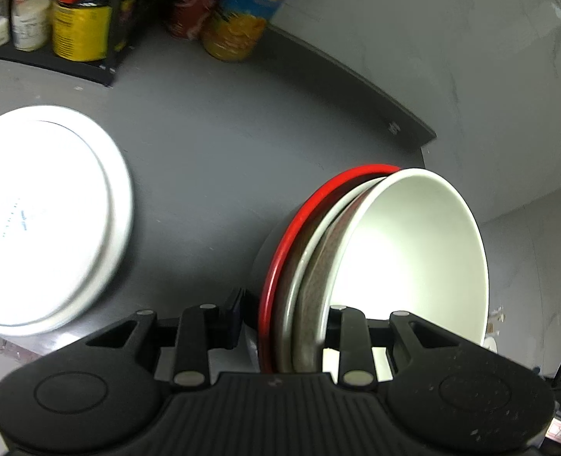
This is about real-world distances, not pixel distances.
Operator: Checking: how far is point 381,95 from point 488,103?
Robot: 0.234 metres.
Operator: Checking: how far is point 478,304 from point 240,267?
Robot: 0.210 metres.
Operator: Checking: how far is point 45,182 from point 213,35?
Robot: 0.278 metres.
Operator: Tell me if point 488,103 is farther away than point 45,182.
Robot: Yes.
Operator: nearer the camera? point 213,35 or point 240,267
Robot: Point 240,267.
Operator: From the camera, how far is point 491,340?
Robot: 0.521 metres.
